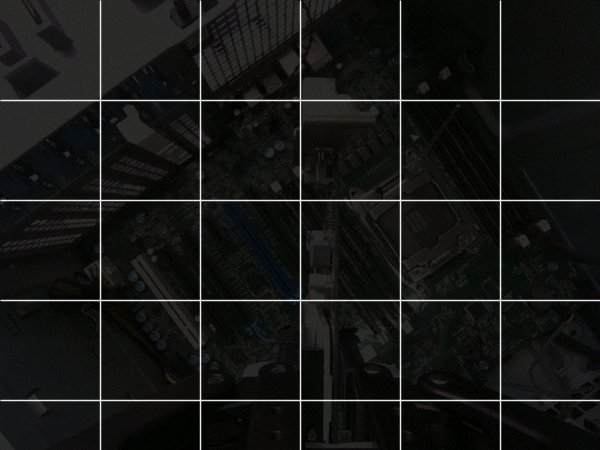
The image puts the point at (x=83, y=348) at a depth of 24.0 cm.
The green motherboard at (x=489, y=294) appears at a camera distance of 31.4 cm.
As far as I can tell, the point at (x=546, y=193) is 29.6 cm from the camera.
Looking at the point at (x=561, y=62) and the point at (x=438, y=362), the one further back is the point at (x=438, y=362).
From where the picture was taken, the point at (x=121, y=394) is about 24.4 cm away.
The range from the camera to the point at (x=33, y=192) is 18.8 cm.
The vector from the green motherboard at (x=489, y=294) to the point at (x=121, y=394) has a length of 28.8 cm.
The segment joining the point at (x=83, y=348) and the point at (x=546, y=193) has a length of 35.3 cm.
